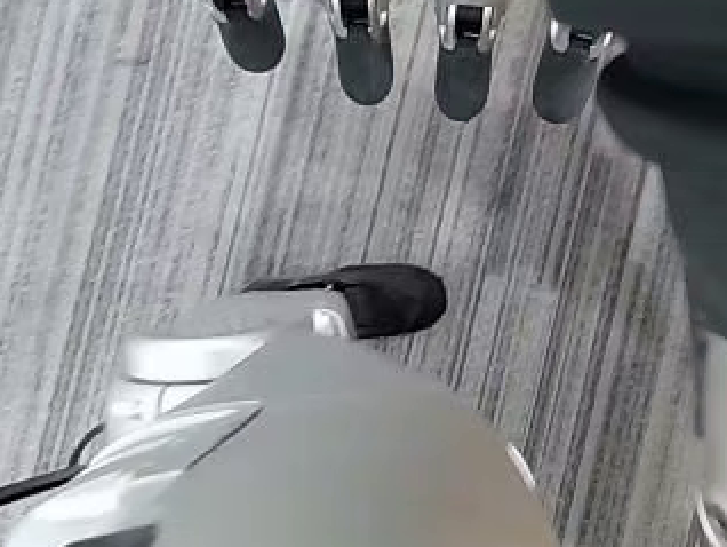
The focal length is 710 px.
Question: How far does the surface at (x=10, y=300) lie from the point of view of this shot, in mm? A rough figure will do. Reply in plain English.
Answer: Approximately 599 mm.

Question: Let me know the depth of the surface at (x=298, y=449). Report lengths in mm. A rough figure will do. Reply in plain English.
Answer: I'd say 141 mm.

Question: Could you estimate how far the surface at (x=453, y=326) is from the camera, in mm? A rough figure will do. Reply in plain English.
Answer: It's 638 mm away.

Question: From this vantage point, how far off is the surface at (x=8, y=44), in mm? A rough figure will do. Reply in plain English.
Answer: 593 mm.

